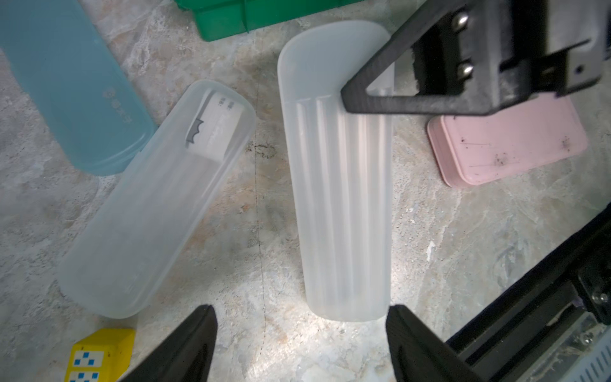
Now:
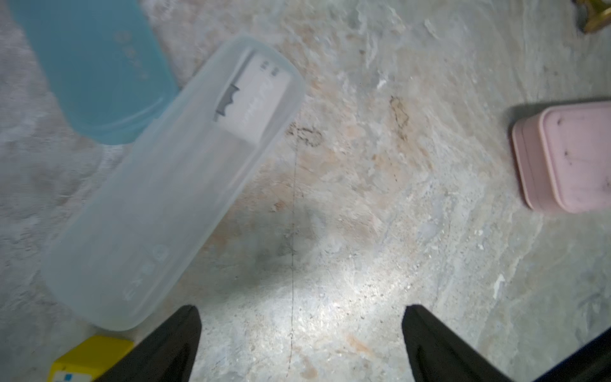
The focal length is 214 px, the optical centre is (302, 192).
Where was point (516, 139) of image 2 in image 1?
[430, 133]
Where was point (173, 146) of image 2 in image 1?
[155, 171]
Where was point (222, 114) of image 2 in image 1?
[192, 141]
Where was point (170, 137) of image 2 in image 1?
[152, 164]
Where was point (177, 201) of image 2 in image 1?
[162, 213]
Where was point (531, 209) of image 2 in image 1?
[450, 187]
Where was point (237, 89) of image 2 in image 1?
[201, 121]
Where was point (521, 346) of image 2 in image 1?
[453, 296]
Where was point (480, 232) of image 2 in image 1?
[411, 209]
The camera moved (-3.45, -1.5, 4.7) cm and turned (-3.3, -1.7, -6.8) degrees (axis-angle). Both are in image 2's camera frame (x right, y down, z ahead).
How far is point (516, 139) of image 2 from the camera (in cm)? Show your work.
Match in image 1: (430, 133)
Lens distortion: small
Without the rotation = (430, 133) rotated by (3.3, 1.7, 6.8) degrees = (448, 135)
Parallax in x = 448 - 516 = -68 px
Pixels from centre = 448 - 302 = 146 px
Depth = (focal length × move right - pixels from centre × move ahead) / parallax = (214 × (-3.45) - 146 × 4.7) / (-68) = (-738.3 - 686.2) / (-68) = -1424.5 / (-68) = 20.9 cm
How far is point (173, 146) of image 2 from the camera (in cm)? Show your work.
Match in image 1: (155, 171)
Lens distortion: small
Without the rotation = (155, 171) rotated by (3.3, 1.7, 6.8) degrees = (167, 142)
Parallax in x = 167 - 173 = -6 px, too small to triangulate
Depth ≈ 16.8 cm
